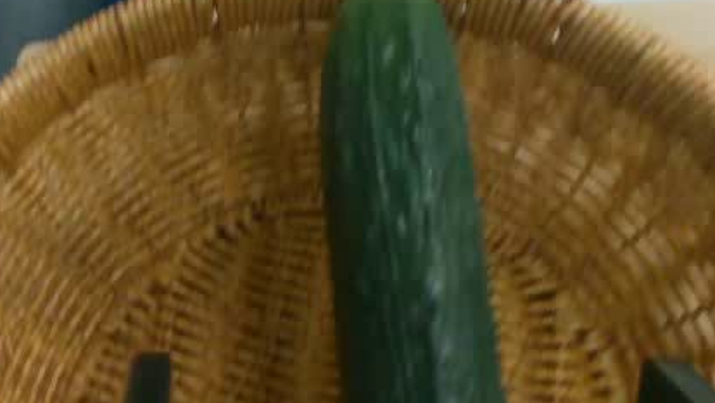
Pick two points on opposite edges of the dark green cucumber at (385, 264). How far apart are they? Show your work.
True span ≈ 3.5 cm
Edges: (332, 272), (483, 251)
Span in the image = √((483 − 332)² + (272 − 251)²) = 152 px
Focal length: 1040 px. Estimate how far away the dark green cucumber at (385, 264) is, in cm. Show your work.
Distance = focal length × true span / span in the image = 1040 × 3.5 / 152 = 23.9 cm
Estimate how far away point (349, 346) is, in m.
0.240
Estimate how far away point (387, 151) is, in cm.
24.5
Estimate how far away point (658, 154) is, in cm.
28.1
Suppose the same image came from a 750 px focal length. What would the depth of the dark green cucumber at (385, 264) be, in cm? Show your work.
Distance = focal length × true span / span in the image = 750 × 3.5 / 152 = 17.3 cm
